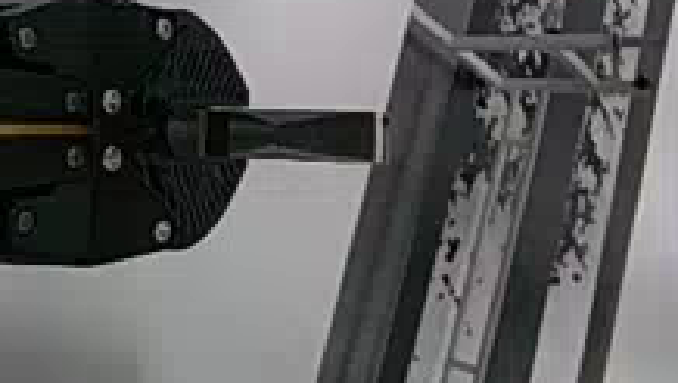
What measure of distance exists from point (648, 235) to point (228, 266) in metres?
0.870

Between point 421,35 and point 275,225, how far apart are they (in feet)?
4.202

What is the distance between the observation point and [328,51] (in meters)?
0.564

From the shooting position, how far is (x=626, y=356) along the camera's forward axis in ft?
3.645

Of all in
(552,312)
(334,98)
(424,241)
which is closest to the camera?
(334,98)

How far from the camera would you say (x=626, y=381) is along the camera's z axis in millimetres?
1122

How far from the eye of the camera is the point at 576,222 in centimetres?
255.7

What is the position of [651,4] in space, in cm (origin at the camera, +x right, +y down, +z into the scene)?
(143.3, -85.6, 286.2)

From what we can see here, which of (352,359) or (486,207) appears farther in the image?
(486,207)

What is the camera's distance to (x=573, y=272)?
2586 mm

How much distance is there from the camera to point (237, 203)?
0.523m

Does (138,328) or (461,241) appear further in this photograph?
(461,241)

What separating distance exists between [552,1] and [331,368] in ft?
4.643

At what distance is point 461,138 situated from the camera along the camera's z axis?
77.19 inches

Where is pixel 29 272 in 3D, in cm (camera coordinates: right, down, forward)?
(-17.4, 4.5, 43.1)

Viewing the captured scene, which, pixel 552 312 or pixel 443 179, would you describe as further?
pixel 552 312

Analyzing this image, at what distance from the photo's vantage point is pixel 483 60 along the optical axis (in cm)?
200.6

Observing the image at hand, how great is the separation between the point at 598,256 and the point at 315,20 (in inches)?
98.29

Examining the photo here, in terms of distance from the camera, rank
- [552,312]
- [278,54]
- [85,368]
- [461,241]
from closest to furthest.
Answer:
[85,368]
[278,54]
[461,241]
[552,312]

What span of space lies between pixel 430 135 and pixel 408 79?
183 millimetres

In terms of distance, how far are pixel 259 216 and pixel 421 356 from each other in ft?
4.912

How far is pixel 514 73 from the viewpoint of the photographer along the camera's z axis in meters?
2.148

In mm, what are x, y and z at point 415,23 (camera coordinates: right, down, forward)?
(190, -419, 1651)
